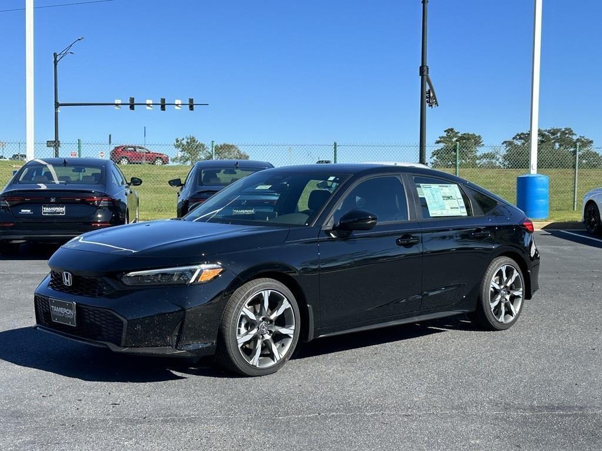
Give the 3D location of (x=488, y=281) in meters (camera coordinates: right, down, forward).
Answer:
(1.63, 0.49, 6.37)

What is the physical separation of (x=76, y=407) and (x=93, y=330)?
57cm

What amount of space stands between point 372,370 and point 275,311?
83cm

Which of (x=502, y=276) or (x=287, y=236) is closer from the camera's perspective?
(x=287, y=236)

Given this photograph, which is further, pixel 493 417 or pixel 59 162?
pixel 59 162

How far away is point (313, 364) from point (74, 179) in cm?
709

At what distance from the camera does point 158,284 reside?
459 centimetres

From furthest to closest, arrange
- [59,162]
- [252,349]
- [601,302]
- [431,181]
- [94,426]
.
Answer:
[59,162]
[601,302]
[431,181]
[252,349]
[94,426]

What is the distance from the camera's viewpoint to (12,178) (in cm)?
1105

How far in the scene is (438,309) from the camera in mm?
6039

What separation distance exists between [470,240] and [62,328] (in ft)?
11.0

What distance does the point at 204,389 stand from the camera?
4660 millimetres

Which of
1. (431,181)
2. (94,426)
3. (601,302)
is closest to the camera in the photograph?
(94,426)

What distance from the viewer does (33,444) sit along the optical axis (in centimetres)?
371

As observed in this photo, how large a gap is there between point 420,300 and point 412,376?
3.00 feet

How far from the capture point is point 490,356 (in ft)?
18.5

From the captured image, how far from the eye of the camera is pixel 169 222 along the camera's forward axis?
584 cm

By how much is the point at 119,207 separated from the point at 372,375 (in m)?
6.71

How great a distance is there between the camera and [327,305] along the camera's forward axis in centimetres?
526

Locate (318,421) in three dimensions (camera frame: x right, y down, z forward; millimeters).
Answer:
(97, 1103, 4105)

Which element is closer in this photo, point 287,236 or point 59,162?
point 287,236

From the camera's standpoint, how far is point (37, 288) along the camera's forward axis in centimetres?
523

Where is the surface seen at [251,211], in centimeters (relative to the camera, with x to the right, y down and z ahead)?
(-39, -11, 577)
